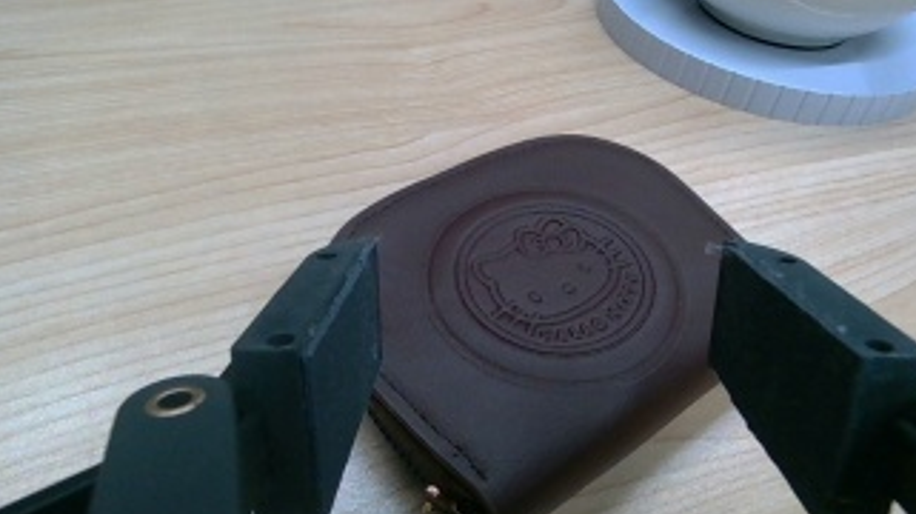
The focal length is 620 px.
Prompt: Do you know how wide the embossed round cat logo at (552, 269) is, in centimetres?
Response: about 4.6 centimetres

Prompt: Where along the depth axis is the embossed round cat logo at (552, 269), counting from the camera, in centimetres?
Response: about 15.2 centimetres

